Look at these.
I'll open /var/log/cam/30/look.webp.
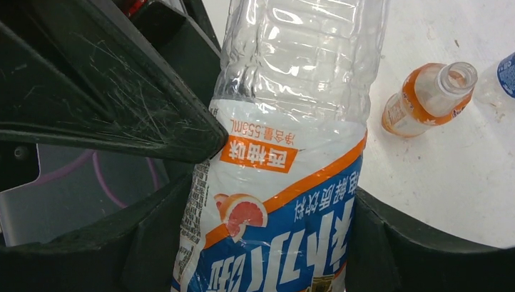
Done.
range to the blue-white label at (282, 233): 97 mm
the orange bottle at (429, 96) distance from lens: 284 mm
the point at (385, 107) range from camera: 444 mm
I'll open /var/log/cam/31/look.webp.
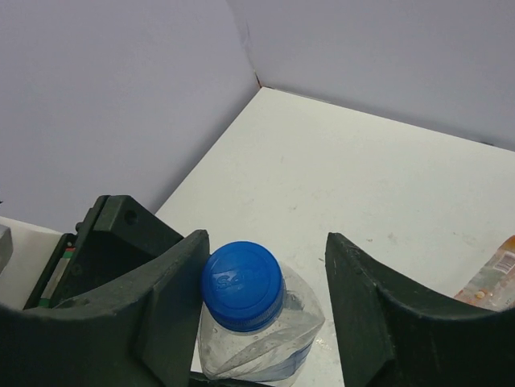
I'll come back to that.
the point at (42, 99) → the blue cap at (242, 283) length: 584 mm
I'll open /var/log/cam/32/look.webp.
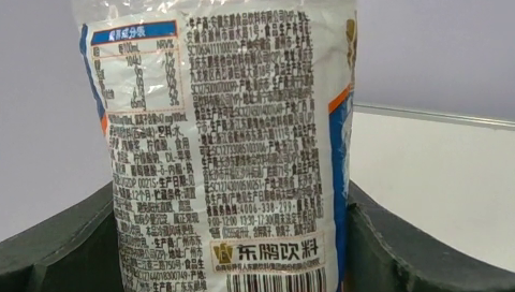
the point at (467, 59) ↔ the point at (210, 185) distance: 805 mm
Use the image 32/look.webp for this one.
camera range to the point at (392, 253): 82 mm
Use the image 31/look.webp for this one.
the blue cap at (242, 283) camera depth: 123 mm
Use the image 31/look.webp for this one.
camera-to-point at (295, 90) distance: 884 mm
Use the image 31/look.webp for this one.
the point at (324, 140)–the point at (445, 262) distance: 354 mm
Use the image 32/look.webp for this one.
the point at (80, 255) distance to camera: 83 mm
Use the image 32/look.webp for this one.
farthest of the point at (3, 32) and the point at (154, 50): the point at (3, 32)
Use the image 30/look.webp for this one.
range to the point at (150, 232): 88 mm
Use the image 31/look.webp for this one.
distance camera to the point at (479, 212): 578 mm
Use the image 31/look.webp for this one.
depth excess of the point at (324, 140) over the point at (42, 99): 206 mm
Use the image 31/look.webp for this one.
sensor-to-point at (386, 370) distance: 71 mm
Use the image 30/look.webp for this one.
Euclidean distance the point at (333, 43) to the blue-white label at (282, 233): 65 mm
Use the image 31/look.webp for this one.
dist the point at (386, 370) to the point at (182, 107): 775 mm
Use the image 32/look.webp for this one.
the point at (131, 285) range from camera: 97 mm
